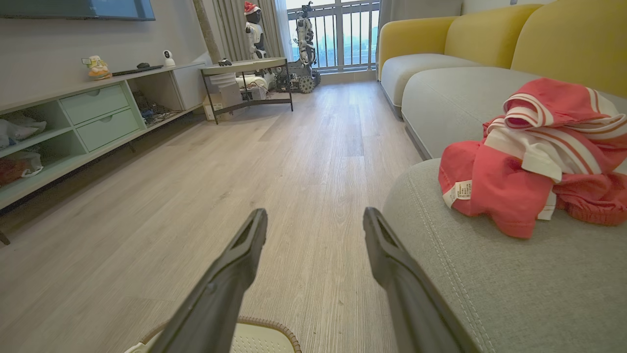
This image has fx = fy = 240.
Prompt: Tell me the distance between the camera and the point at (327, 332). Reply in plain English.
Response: Around 54.9 cm.

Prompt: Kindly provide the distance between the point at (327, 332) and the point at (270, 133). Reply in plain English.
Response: It comes to 150.6 cm.

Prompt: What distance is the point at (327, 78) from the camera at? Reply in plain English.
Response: The point at (327, 78) sits about 349.1 cm away.

